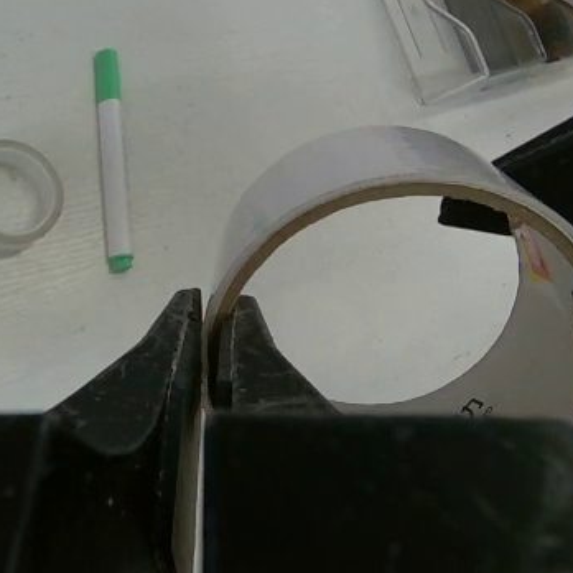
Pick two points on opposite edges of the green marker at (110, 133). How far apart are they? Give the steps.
Real size ≈ 12.4 cm
Edge pixels: (104, 50), (120, 271)
Apparent size = √((120 − 104)² + (271 − 50)²) = 222 px
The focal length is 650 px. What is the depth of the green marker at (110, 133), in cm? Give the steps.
Depth = focal length × real size / apparent size = 650 × 12.4 / 222 = 36.3 cm
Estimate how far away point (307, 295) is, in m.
0.40
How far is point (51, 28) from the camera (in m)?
0.35
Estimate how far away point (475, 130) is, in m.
0.53
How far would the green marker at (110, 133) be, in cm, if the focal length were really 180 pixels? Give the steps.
Depth = focal length × real size / apparent size = 180 × 12.4 / 222 = 10.1 cm
